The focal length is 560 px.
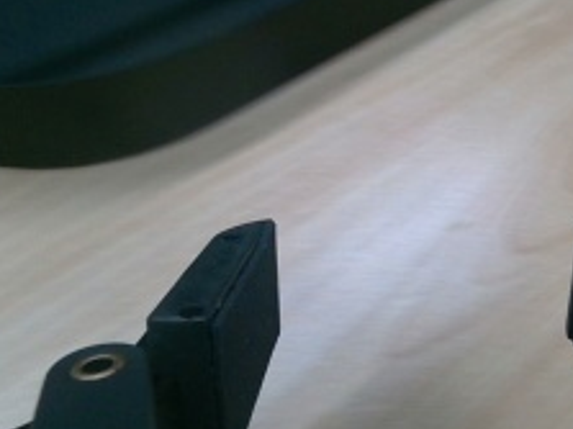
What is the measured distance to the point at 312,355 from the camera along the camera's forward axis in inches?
5.30

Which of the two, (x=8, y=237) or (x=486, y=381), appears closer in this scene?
(x=486, y=381)

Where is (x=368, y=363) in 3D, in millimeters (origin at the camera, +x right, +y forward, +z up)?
(20, 132, -36)

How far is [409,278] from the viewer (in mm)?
144

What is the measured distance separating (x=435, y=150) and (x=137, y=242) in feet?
0.30

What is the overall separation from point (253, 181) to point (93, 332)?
5.9cm

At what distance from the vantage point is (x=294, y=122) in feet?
0.60

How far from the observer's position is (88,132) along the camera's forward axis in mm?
169

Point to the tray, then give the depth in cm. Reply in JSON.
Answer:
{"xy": [21, 132], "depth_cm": 16.8}

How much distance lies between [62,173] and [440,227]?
4.44 inches

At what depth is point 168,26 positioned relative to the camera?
213 mm

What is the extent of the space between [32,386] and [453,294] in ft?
0.34

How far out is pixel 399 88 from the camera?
0.617 ft

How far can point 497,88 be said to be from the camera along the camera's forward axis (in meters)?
0.18

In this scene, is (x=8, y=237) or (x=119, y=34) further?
(x=119, y=34)

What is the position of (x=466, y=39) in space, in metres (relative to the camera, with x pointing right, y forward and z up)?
(0.067, 0.201, 0.065)

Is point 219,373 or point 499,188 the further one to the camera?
point 499,188

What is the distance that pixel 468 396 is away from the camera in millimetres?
124
